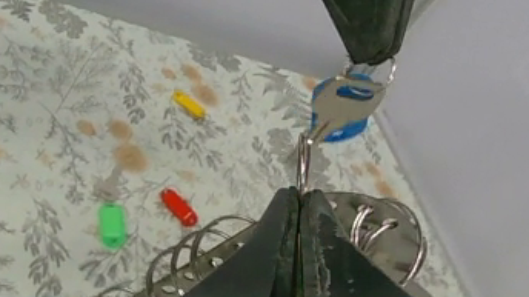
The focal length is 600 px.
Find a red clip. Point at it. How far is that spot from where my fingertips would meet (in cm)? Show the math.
Where the fingertips would meet: pixel (302, 202), depth ≈ 14.9 cm
Red clip: pixel (179, 205), depth ≈ 62.5 cm
Ahead = object depth - fingertip depth = 62.5 - 14.9 = 47.6 cm
Right of the fingertips ≈ -13.0 cm
Down from the fingertips ≈ 6.3 cm
Total distance = √(ahead² + right² + down²) = √(47.6² + (-13.0)² + 6.3²) = 49.7 cm
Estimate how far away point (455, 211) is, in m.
0.913
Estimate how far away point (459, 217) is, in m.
0.907
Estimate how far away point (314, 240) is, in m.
0.107
